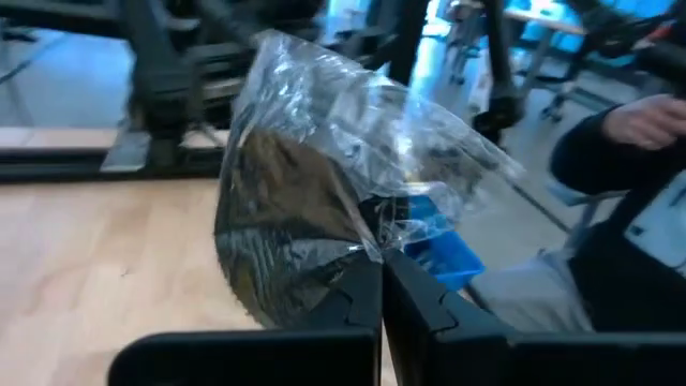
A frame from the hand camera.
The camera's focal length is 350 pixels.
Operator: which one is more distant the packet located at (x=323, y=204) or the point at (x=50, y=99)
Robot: the point at (x=50, y=99)
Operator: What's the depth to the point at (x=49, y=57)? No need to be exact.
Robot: 3.2 m
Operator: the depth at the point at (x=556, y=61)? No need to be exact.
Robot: 3.6 m
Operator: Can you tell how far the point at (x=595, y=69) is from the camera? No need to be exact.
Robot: 3.4 m
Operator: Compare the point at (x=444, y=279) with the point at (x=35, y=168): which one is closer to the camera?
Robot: the point at (x=444, y=279)
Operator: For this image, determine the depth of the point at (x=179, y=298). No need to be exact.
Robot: 0.4 m
